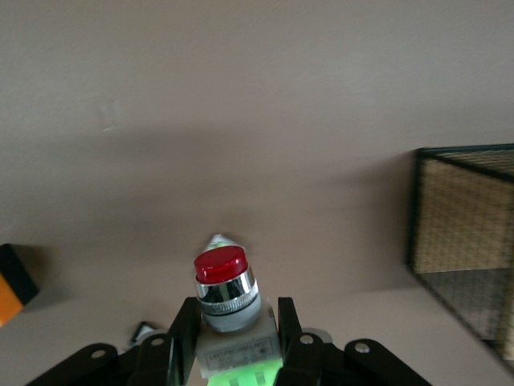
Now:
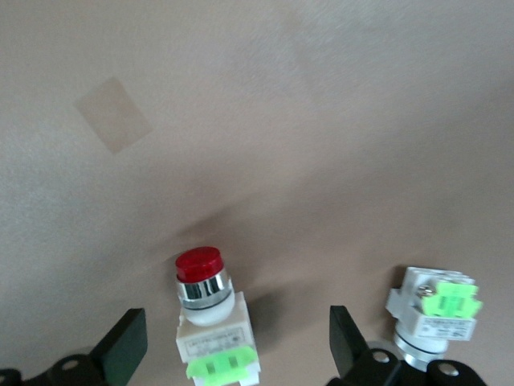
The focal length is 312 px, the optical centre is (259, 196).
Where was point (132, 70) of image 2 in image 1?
[126, 99]
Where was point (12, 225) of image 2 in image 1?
[53, 140]
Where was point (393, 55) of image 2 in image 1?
[240, 135]
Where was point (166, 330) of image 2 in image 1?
[99, 214]
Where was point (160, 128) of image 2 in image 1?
[128, 126]
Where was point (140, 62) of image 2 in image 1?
[130, 97]
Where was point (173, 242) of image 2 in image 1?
[117, 175]
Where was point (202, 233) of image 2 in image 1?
[131, 177]
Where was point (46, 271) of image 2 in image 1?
[58, 165]
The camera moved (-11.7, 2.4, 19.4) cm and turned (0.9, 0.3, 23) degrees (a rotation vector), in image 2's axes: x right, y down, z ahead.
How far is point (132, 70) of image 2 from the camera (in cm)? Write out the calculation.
Match in image 1: (126, 99)
Lens distortion: small
With the camera's turn undone = (126, 99) rotated by (-0.9, -0.3, -23) degrees = (98, 164)
Parallax in y = 164 - 70 = 94 px
Pixels from centre = 164 - 196 = -32 px
Depth = (focal length * move down - pixels from centre * move ahead) / parallax = (312 * 2.4 - (-32) * 19.4) / 94 = (748.8 - (-620.8)) / 94 = 1369.6 / 94 = 14.6 cm
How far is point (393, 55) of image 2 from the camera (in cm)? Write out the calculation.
Match in image 1: (240, 135)
Lens distortion: small
With the camera's turn undone = (240, 135) rotated by (-0.9, -0.3, -23) degrees = (217, 152)
Parallax in x = 217 - 393 = -176 px
Pixels from centre = 217 - 259 = -42 px
Depth = (focal length * move right - pixels from centre * move ahead) / parallax = (312 * (-11.7) - (-42) * 19.4) / (-176) = (-3650.4 - (-814.8)) / (-176) = -2835.6 / (-176) = 16.1 cm
